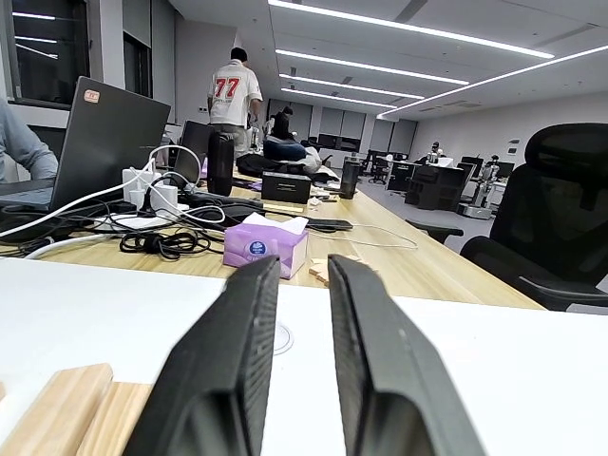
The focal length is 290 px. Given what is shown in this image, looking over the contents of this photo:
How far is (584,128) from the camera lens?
0.866 meters

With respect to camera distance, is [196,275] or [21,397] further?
[196,275]

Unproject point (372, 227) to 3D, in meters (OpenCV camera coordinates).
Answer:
(0.205, -0.051, 0.857)

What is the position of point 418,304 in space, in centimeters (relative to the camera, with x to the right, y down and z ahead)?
(16.8, 8.8, 42.4)

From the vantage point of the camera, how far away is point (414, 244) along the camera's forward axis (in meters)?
0.751

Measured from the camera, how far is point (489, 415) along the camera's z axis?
0.829ft

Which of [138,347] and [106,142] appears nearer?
[138,347]

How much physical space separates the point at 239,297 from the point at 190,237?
470 millimetres

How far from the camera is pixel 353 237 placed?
0.734 metres

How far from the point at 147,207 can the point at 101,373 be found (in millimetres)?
444

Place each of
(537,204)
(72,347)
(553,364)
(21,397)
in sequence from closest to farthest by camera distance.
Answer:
(21,397) → (72,347) → (553,364) → (537,204)

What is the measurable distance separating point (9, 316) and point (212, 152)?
79.4 cm

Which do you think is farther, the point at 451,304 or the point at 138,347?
the point at 451,304

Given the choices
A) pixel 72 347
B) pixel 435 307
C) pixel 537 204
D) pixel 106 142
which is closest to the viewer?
pixel 72 347

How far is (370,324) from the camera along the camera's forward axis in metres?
0.064

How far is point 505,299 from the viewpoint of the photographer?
500mm

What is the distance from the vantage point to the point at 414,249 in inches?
27.75

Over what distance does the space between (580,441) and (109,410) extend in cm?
36.9

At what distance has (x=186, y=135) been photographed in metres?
0.945

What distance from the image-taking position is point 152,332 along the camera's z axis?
11.41 inches

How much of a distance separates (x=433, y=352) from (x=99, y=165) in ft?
2.307

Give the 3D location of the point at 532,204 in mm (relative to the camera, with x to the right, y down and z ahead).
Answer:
(803, -140, 1013)

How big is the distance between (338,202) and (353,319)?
1150 millimetres
